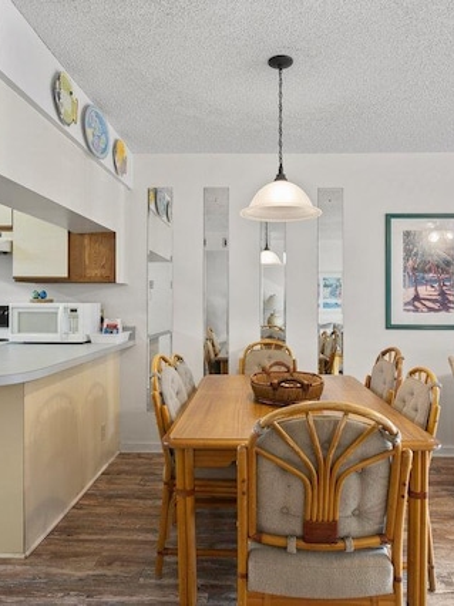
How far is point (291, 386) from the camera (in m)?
2.20
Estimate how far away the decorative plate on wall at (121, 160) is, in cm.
353.5
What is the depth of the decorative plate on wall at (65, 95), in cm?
249.8
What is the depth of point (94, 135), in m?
3.01
